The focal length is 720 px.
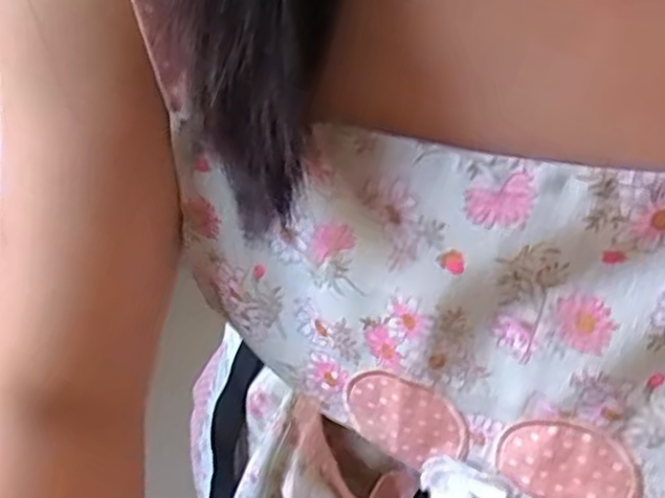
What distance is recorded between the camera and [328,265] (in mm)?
258

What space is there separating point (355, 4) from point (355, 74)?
1.9 cm

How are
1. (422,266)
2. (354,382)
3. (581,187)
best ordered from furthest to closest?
(354,382) > (422,266) > (581,187)

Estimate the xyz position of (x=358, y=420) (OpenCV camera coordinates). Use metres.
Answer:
(0.009, 0.068, 0.289)

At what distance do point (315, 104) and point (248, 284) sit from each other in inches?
3.70

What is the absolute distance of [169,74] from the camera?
230 mm

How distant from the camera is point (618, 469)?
0.250 meters

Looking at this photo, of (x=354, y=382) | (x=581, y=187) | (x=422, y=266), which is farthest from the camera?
(x=354, y=382)

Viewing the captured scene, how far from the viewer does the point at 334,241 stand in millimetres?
253

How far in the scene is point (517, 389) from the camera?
249 mm

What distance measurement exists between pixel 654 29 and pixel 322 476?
0.276 m

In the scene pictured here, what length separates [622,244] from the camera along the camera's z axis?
0.212 metres

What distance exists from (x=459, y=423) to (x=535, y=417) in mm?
29

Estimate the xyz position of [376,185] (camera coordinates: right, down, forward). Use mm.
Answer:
(13, -20, 230)

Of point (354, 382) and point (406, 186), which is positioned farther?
point (354, 382)

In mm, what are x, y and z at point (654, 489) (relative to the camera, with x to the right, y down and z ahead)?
(101, 77, 248)

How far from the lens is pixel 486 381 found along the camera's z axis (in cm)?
25.4

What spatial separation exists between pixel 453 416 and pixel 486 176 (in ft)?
0.323

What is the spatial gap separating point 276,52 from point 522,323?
0.378ft

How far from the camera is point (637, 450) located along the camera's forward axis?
0.245 metres

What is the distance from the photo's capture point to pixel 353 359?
270 mm

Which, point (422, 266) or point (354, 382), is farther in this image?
point (354, 382)
